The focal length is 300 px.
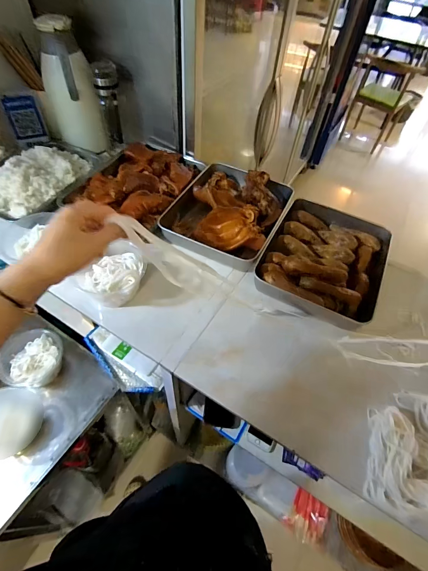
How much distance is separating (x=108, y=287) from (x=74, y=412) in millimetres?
369

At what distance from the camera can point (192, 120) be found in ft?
2.561

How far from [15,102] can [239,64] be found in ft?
2.586

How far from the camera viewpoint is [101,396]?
0.749 meters

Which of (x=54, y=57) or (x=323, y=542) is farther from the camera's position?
(x=323, y=542)

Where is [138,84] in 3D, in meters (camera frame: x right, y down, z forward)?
(-0.202, -0.541, 0.813)

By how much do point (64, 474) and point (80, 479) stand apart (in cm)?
7.1

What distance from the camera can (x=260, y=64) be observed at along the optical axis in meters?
1.146

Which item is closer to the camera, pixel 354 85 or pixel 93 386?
pixel 93 386

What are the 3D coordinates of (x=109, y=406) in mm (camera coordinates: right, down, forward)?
(-383, 446, 1111)

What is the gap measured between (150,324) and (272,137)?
3.432ft

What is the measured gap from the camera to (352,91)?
2.247 metres

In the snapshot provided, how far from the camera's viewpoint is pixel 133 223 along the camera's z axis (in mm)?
372

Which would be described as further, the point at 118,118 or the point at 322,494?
the point at 118,118

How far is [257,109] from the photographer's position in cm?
123.8

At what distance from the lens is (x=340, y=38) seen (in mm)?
1815

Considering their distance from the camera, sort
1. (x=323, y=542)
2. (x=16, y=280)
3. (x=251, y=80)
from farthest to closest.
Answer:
(x=251, y=80), (x=323, y=542), (x=16, y=280)

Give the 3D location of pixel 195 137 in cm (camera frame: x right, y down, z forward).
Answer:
(-5.0, -39.9, 81.4)

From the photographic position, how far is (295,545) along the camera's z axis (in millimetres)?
1092

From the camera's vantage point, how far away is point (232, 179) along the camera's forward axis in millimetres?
828

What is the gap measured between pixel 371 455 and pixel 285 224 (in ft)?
1.596

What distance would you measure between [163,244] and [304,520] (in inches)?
42.79

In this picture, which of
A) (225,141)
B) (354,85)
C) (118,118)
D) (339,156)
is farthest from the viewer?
(339,156)
